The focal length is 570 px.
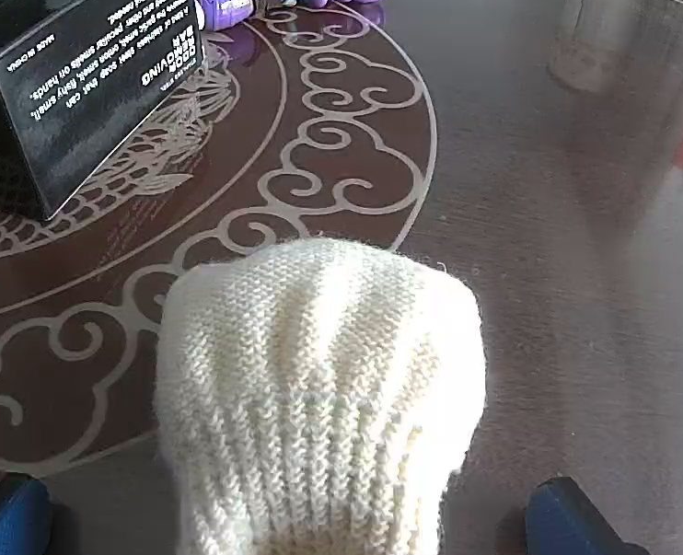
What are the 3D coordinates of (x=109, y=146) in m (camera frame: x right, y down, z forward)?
(-0.073, -0.043, 0.168)

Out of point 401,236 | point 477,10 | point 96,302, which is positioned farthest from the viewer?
point 477,10

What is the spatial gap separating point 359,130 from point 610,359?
4.24 inches

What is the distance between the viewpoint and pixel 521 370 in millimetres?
131

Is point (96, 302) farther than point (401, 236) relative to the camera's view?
No

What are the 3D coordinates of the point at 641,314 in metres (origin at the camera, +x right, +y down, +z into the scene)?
(0.085, 0.009, 0.146)

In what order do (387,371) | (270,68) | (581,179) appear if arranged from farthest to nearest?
1. (270,68)
2. (581,179)
3. (387,371)

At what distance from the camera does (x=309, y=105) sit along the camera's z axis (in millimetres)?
195

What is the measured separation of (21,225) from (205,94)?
3.28 inches

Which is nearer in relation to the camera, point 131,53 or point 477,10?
point 131,53

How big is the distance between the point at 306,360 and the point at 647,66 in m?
0.27

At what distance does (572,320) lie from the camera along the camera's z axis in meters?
0.14

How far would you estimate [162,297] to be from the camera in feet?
0.45

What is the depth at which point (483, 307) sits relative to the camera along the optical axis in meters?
0.14

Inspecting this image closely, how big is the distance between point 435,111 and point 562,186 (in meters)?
0.05

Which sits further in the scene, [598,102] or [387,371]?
[598,102]

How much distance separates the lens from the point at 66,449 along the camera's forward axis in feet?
0.35

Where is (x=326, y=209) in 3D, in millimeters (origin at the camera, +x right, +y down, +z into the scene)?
(-4, -19, 161)

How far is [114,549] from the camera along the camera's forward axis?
9.6cm

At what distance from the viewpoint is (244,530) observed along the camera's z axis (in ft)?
0.24

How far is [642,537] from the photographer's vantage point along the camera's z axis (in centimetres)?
10.5

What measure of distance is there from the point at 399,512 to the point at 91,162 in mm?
140

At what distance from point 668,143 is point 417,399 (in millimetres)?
194
